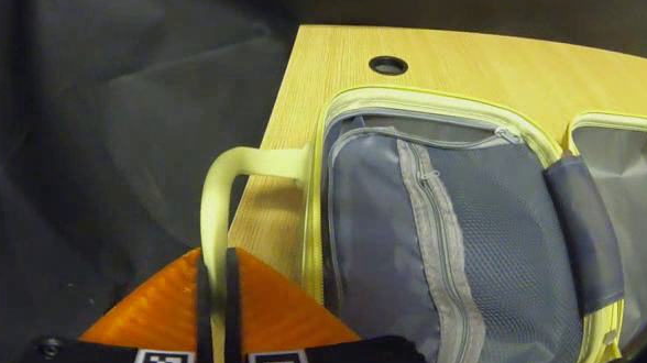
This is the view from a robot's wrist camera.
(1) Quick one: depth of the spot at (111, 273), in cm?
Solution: About 61.0 cm from the camera.
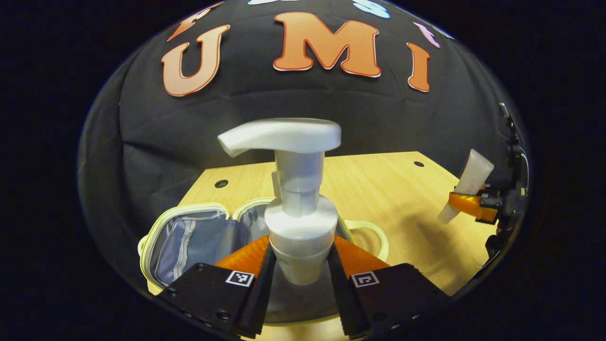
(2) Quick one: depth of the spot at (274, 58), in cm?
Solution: About 33.5 cm from the camera.
